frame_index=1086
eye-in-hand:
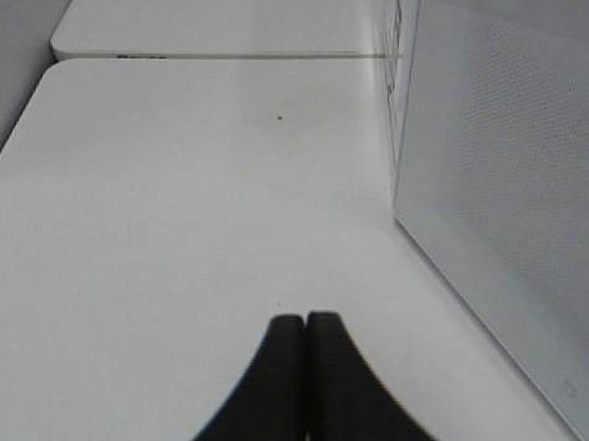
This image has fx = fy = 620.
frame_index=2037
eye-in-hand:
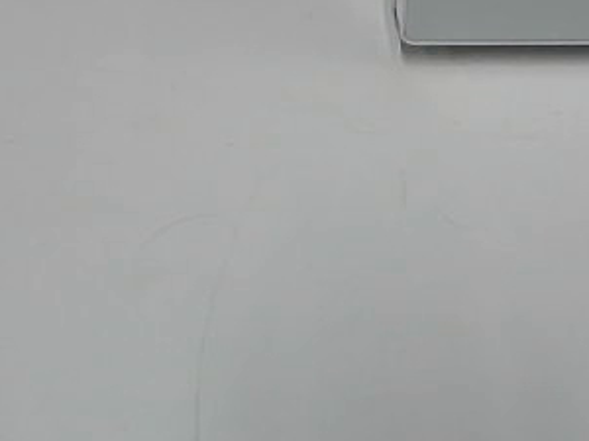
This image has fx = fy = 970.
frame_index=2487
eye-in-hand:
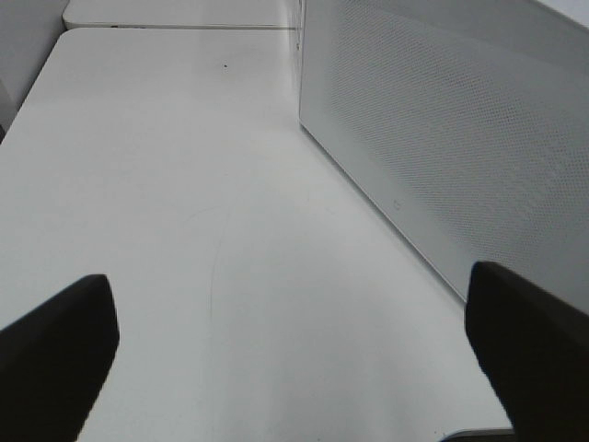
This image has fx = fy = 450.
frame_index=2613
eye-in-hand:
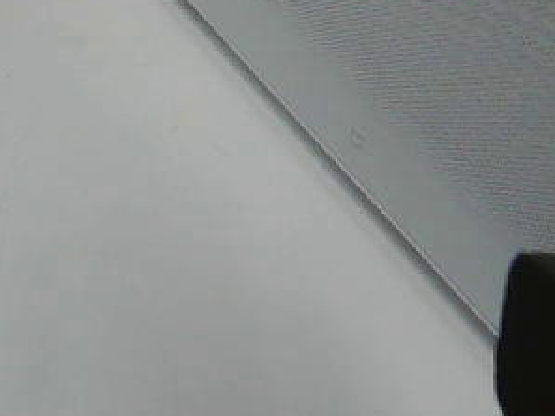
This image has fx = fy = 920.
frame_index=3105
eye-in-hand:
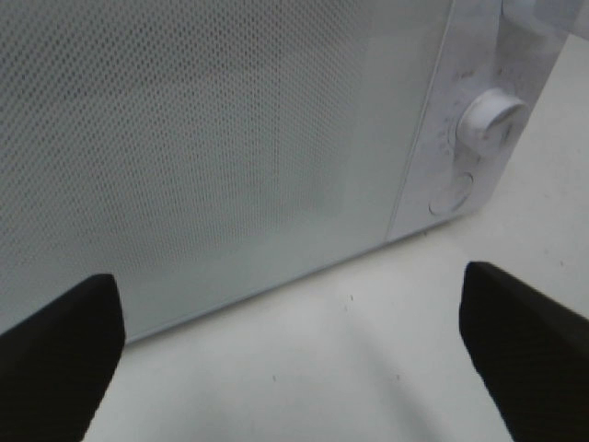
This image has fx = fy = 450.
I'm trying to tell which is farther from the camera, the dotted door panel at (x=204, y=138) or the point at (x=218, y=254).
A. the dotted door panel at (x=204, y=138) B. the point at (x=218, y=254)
B.
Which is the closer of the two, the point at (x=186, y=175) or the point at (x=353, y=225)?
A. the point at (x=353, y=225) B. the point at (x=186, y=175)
B.
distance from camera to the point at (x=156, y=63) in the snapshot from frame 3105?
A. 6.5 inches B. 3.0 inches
A.
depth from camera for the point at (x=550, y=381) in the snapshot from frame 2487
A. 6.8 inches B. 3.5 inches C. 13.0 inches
B.
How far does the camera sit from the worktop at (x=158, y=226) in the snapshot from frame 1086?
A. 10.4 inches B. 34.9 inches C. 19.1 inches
C.
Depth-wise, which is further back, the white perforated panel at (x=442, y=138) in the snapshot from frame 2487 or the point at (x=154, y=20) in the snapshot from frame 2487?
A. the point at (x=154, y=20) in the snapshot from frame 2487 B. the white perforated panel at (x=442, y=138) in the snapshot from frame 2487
A.
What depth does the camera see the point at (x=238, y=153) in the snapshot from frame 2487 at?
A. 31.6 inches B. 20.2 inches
B.
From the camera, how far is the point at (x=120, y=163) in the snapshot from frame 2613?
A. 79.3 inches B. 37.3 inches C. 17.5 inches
C.
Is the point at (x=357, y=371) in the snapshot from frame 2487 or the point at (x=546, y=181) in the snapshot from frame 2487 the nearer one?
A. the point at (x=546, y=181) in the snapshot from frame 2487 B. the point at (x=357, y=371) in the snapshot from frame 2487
A.
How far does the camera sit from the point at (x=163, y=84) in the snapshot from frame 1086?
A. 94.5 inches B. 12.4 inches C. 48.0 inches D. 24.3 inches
D.
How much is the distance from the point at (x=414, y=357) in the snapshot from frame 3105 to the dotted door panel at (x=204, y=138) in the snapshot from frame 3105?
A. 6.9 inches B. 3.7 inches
A.
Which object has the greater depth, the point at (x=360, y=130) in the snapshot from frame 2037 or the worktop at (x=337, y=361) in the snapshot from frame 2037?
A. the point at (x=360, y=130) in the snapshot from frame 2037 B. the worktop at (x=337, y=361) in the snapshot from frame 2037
A.
